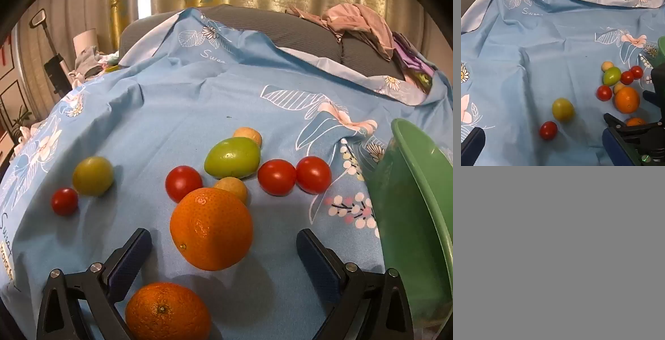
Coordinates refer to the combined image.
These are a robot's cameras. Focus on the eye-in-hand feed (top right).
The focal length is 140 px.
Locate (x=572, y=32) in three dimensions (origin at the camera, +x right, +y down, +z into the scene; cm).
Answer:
(3.1, -14.5, 38.5)

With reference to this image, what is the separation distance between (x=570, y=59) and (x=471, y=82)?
0.238 metres

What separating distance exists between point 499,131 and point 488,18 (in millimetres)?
468

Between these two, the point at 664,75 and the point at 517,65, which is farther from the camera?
the point at 517,65

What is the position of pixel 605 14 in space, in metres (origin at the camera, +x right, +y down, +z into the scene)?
(0.188, -0.285, 0.524)

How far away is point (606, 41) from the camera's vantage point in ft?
1.184

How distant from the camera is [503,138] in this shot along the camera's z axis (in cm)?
19.9

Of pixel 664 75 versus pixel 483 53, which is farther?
pixel 483 53

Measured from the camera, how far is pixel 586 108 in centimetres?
24.5

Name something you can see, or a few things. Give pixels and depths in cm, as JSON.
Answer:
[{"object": "yellow-green round fruit", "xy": [563, 109], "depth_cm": 21.1}, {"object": "small red tomato", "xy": [548, 130], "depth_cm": 19.6}, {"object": "blue floral cloth", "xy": [535, 35], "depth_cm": 35.0}]

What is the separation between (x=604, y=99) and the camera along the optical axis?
0.816ft

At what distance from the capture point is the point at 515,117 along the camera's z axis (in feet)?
0.737

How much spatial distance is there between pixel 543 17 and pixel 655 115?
48.0 cm

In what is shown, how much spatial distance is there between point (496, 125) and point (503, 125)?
0.59 inches

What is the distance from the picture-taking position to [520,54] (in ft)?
0.952

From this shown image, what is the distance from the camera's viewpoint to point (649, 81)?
0.884 ft

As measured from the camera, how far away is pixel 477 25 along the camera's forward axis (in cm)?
47.5

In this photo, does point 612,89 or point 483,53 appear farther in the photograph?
point 483,53
